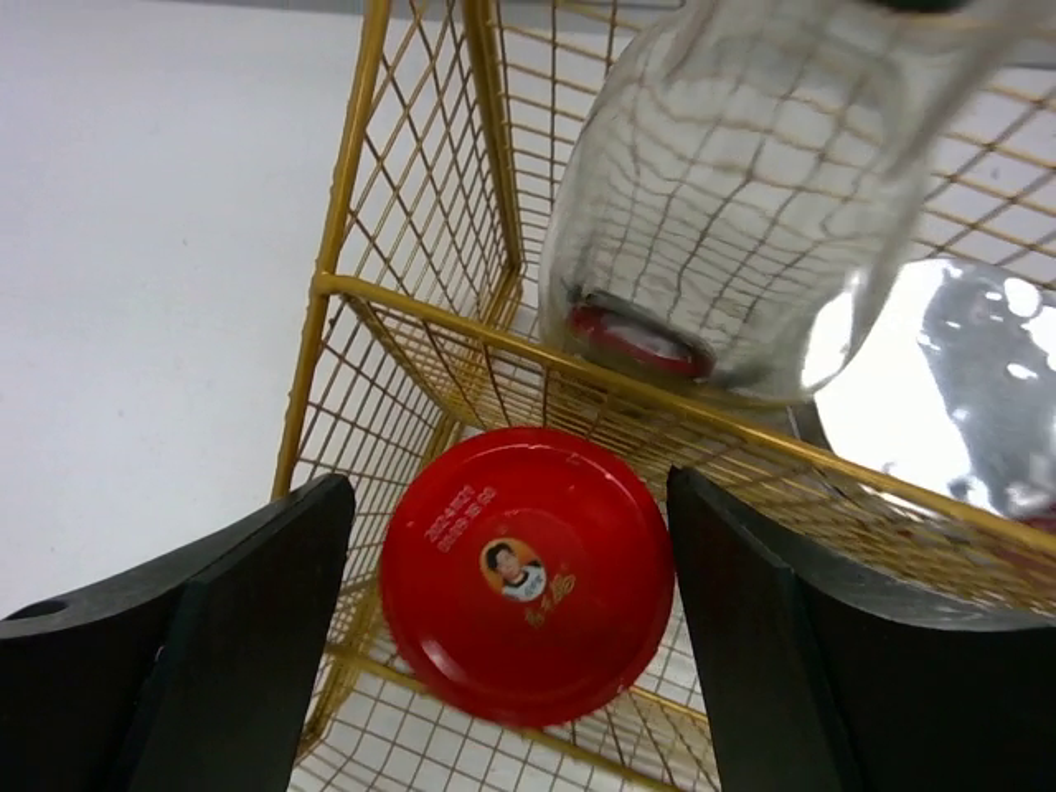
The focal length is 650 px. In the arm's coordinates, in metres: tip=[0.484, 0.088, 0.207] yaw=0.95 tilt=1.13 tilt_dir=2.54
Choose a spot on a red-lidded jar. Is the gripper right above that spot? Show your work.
Red-lidded jar: pixel (528, 570)
Where the gripper would land: (508, 484)
Error right in the picture ≈ 0.005 m
Error up in the picture ≈ -0.019 m
Picture right, in the arm's axes = (cos(yaw), sin(yaw)) = (cos(0.95), sin(0.95)) = (0.582, 0.813)
Picture up, in the arm's axes = (-sin(yaw), cos(yaw)) = (-0.813, 0.582)
Move = error right × picture right + error up × picture up = 0.005 × (0.582, 0.813) + (-0.019) × (-0.813, 0.582) = (0.018, -0.007) m
Goal = tip + move = (0.484, 0.088) + (0.018, -0.007) = (0.502, 0.081) m
Distance to move = √(0.018² + (-0.007)²) = 0.019 m
Lined up (within 0.02 m)? 0.019 < 0.02, so yes
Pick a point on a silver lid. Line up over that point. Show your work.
Silver lid: pixel (957, 396)
Where the gripper would land: (508, 484)
Error right in the picture ≈ 0.093 m
Error up in the picture ≈ 0.014 m
Picture right, in the arm's axes = (cos(yaw), sin(yaw)) = (cos(0.95), sin(0.95)) = (0.582, 0.813)
Picture up, in the arm's axes = (-sin(yaw), cos(yaw)) = (-0.813, 0.582)
Move = error right × picture right + error up × picture up = 0.093 × (0.582, 0.813) + 0.014 × (-0.813, 0.582) = (0.043, 0.084) m
Goal = tip + move = (0.484, 0.088) + (0.043, 0.084) = (0.527, 0.172) m
Distance to move = √(0.043² + 0.084²) = 0.094 m
Lined up to begin with (within 0.02 m)? 0.094 ≥ 0.02, so no
